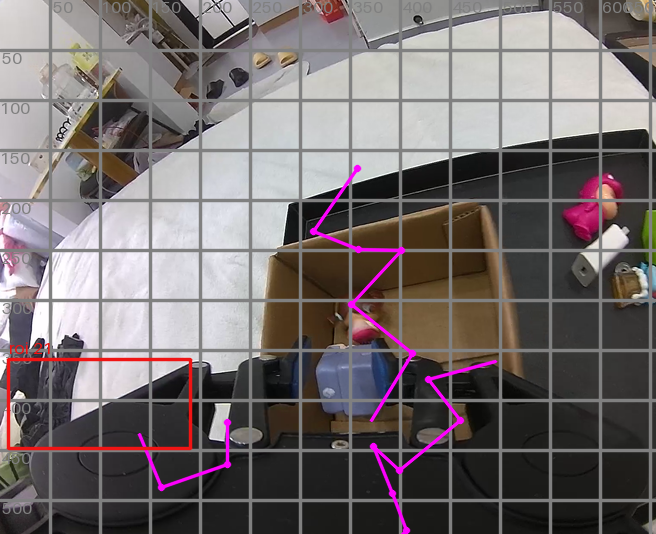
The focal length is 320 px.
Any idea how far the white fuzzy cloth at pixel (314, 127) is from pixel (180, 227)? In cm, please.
approximately 25 cm
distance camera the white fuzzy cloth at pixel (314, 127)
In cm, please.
approximately 40 cm
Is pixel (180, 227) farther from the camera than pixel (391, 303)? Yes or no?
yes
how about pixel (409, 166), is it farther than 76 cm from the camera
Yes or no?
no
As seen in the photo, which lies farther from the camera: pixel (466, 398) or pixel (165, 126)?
pixel (165, 126)
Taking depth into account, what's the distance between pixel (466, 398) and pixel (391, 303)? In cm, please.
approximately 16 cm
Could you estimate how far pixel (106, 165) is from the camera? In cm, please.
approximately 81 cm
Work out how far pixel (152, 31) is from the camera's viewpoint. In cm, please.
approximately 177 cm
